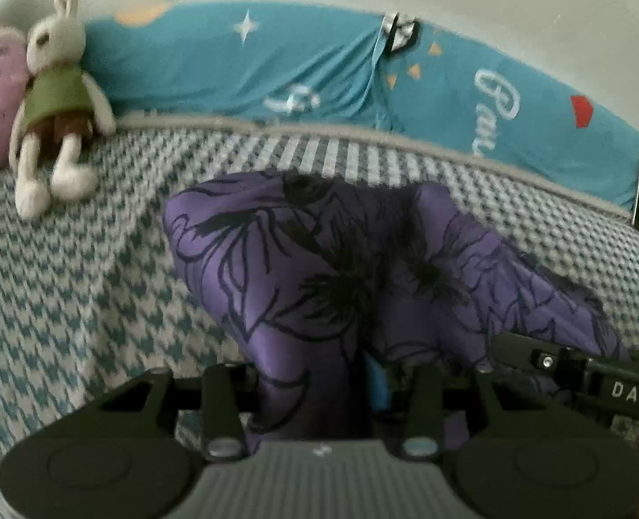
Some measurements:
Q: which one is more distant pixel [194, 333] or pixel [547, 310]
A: Pixel [194, 333]
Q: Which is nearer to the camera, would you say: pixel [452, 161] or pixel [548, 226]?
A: Pixel [548, 226]
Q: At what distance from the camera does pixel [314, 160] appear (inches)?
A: 14.6 inches
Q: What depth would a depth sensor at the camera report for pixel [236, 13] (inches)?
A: 14.0 inches
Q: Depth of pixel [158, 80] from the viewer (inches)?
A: 15.5 inches
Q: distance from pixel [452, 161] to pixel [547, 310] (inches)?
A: 12.8 inches
